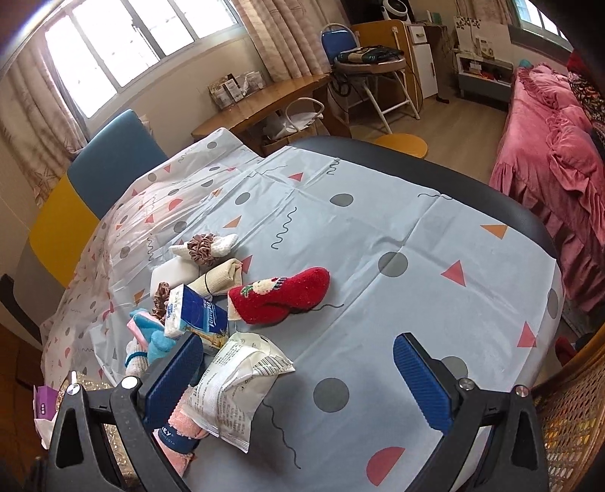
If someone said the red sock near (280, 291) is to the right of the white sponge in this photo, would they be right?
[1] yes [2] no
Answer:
[1] yes
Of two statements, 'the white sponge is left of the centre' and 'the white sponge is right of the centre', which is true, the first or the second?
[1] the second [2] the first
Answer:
[2] the first
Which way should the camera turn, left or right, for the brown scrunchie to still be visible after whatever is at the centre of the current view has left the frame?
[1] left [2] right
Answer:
[1] left
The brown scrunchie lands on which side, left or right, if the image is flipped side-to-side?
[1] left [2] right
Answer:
[2] right
